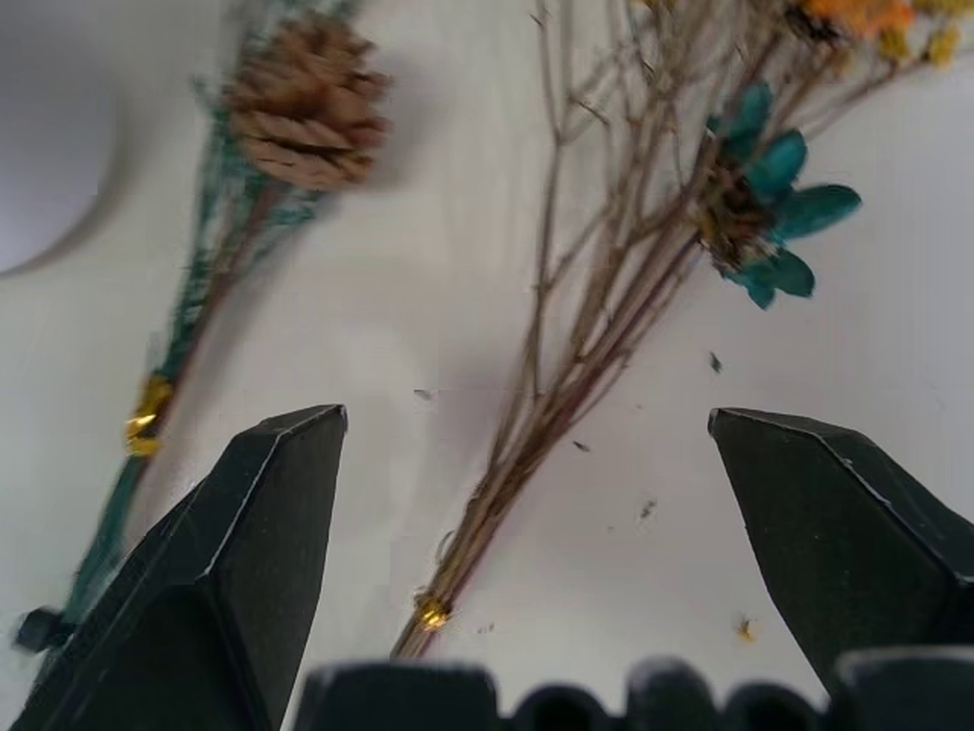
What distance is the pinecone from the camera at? 6.1in
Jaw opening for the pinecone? 1.6in
